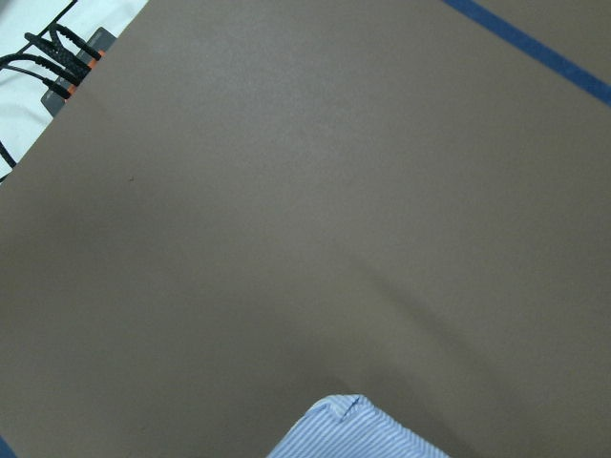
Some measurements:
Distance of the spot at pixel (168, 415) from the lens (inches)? Looks like 10.4 in.
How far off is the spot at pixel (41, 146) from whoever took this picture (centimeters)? Close to 31.1 cm.
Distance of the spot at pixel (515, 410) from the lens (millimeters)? Somewhere near 227 mm.
